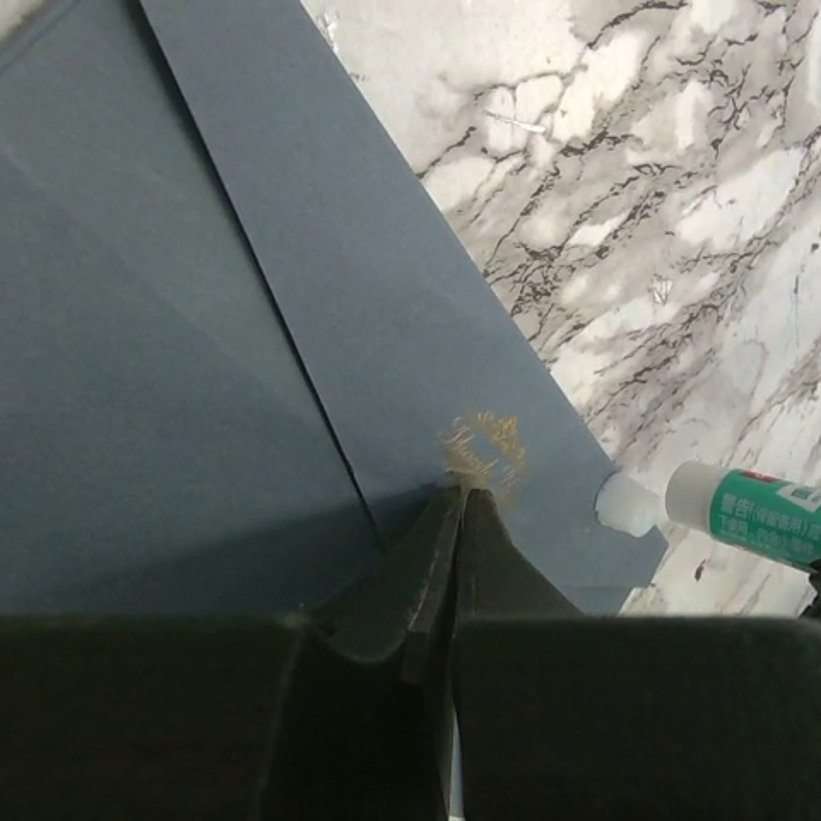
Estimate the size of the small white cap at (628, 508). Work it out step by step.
Real size: about 1.9 cm
Edge pixels: (600, 489), (652, 525)
Size in pixels = sqrt((652 - 600)^2 + (525 - 489)^2) = 63 px
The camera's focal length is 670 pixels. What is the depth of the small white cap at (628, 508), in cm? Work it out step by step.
Distance = focal length * real size / size in pixels = 670 * 1.9 / 63 = 20.2 cm
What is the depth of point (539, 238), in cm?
14.9
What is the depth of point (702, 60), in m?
0.171
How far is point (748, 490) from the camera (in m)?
0.160
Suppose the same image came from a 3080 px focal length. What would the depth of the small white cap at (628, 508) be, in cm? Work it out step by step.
Distance = focal length * real size / size in pixels = 3080 * 1.9 / 63 = 92.9 cm
